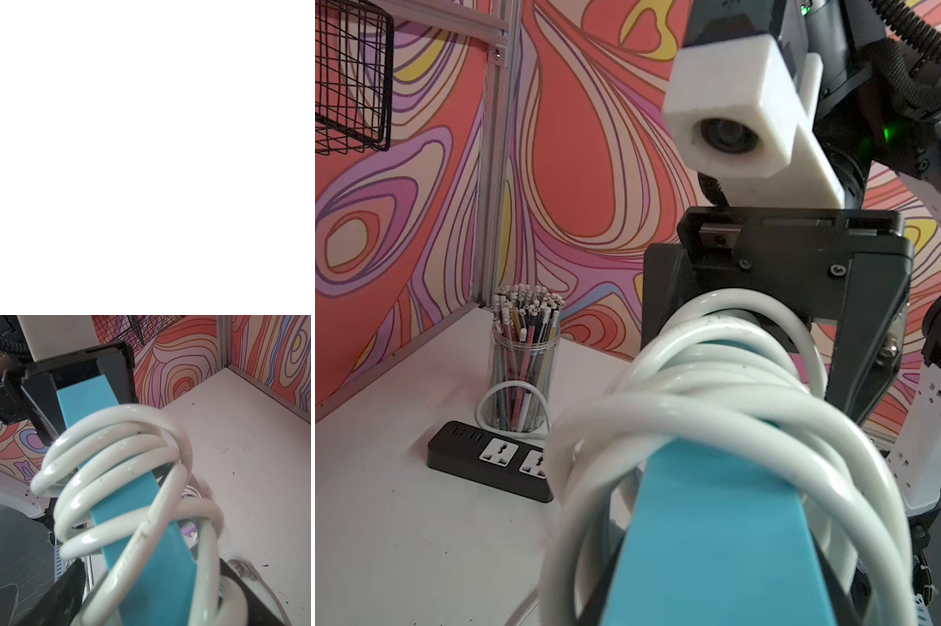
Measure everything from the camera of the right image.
The range from the camera to the counter near column 323, row 553 is 454 millimeters.
The distance from the pencil cup near column 522, row 369 to the counter near column 323, row 553 is 242 millimeters.
From the look of it, the blue power strip near column 724, row 553 is 59 millimeters from the camera.
The camera depth at the pencil cup near column 522, row 369 is 567 millimeters.
The surface at column 341, row 455 appears at a camera distance of 549 millimeters.
When the surface at column 933, row 188 and the surface at column 816, row 414 are compared by camera distance, the farther is the surface at column 933, row 188.
